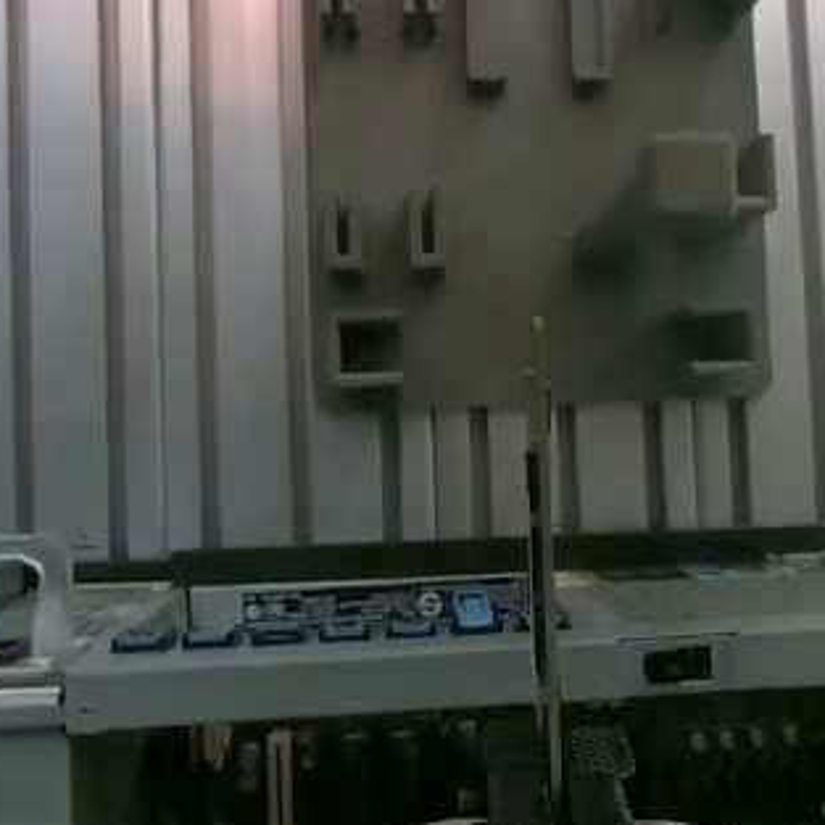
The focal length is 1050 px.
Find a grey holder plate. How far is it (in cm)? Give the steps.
Position in the image: (536, 146)
Endpoints: (306, 172), (770, 162)
Size in pixels = sqrt((770 - 306)**2 + (172 - 162)**2) = 464 px
Real size ~ 20.2 cm
Distance = focal length * real size / size in pixels = 1050 * 20.2 / 464 = 45.7 cm
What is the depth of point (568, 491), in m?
0.471
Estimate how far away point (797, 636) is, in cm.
30.5
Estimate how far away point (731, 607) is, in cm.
34.7
